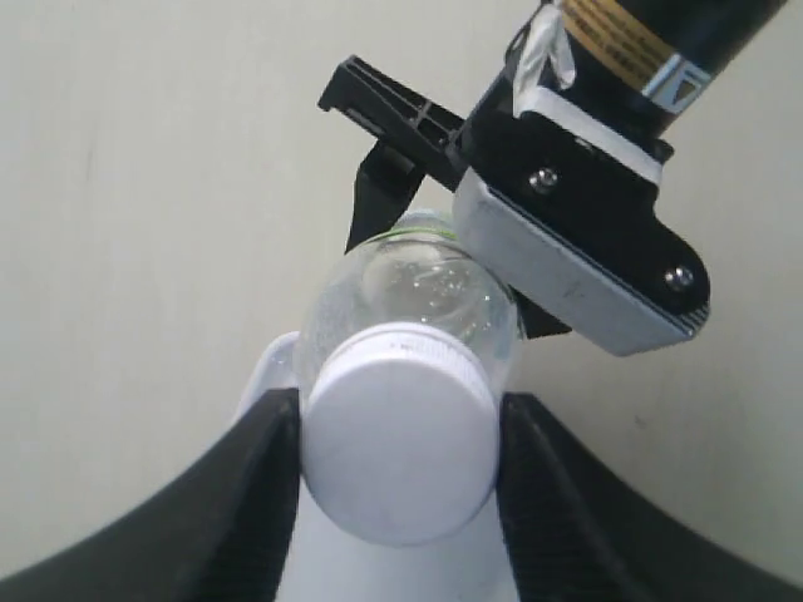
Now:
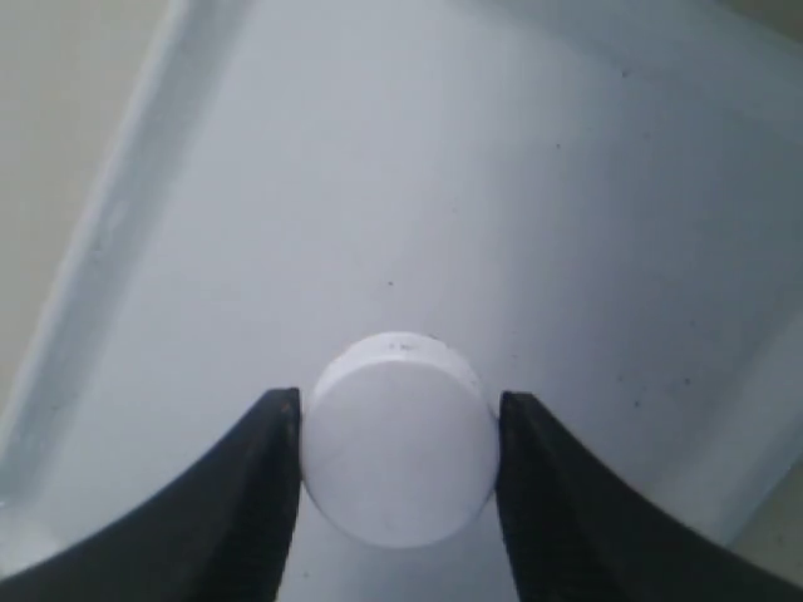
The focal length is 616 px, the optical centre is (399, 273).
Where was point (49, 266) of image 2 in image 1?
hidden
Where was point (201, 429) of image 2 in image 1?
out of view
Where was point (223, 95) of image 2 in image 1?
hidden
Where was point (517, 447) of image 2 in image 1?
on the gripper
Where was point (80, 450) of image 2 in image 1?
out of view
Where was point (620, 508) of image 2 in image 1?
on the gripper
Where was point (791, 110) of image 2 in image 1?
hidden
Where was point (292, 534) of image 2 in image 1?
on the gripper
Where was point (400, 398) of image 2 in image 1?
moved
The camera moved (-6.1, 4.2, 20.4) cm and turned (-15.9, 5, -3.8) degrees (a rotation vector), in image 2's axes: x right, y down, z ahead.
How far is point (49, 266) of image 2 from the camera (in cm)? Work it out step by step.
Same point in image 1: hidden, so can't triangulate
Depth ≈ 19.7 cm
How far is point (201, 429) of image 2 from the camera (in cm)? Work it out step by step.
Same point in image 1: out of view, so can't triangulate
Depth ≈ 18.9 cm
